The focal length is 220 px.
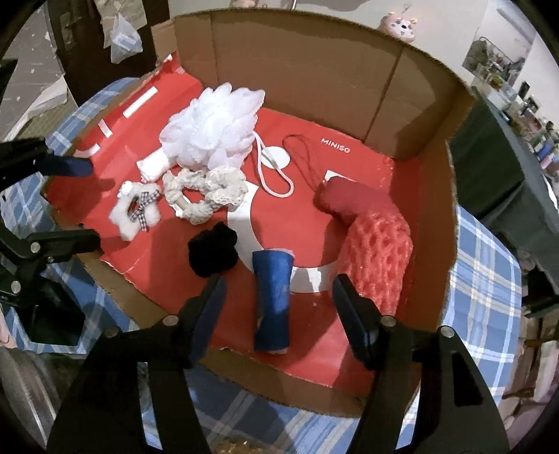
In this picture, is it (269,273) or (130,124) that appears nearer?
(269,273)

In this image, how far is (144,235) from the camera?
17.0cm

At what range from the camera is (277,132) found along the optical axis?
0.776 feet

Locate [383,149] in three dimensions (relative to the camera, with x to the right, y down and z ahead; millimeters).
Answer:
(127, -88, 227)

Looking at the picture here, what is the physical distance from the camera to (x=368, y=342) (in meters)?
0.07

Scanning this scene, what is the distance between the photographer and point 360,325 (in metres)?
0.07

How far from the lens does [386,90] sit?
168 mm

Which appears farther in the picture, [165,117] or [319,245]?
[165,117]

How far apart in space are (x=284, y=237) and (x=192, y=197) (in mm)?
93

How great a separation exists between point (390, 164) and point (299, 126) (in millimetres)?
120

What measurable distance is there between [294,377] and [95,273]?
166 millimetres

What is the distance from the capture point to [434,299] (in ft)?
0.32

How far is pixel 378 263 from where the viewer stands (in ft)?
0.40

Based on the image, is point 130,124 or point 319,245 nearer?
point 319,245

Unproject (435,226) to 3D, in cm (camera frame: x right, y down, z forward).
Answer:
(12.0, 0.3, 13.2)

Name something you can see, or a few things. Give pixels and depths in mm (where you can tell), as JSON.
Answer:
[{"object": "black scrunchie", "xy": [213, 253], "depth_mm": 142}, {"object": "blue cloth roll", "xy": [274, 290], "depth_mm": 144}, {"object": "dark red pouch", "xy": [349, 203], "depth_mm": 168}, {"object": "white bath pouf", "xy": [213, 122], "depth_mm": 152}, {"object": "red mesh sponge", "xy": [381, 251]}]

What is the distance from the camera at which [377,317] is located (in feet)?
0.25

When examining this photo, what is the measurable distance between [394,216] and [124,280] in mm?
209
